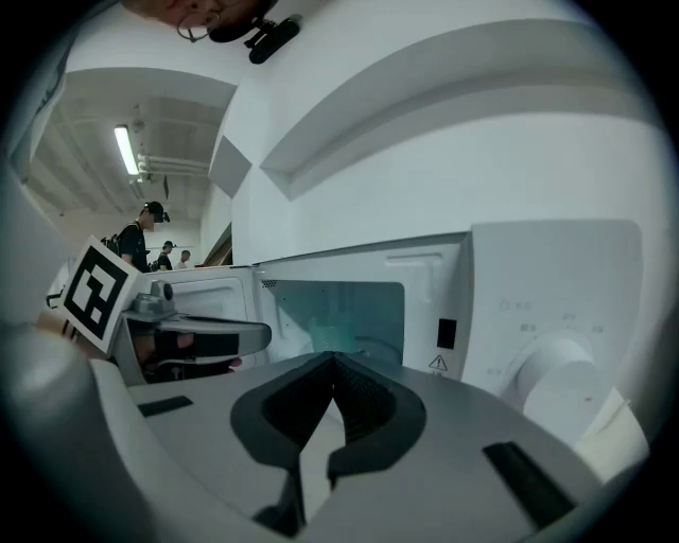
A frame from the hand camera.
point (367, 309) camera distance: 0.446 m
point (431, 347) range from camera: 0.100 m
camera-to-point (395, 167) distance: 0.375 m
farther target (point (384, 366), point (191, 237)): point (191, 237)
